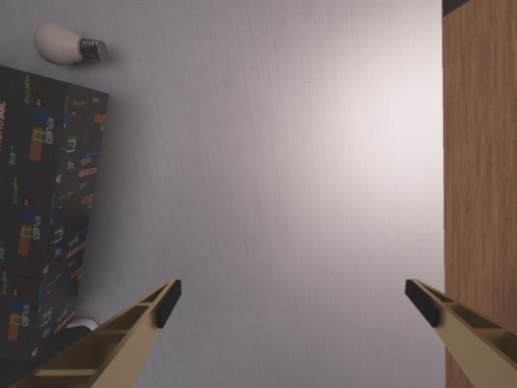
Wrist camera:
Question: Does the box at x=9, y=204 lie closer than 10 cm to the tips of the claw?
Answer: No

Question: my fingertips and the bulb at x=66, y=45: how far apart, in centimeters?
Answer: 21.8 cm

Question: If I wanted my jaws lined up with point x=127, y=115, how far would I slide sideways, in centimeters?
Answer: Left by 12.1 cm

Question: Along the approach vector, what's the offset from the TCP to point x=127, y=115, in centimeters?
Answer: 13.0 cm

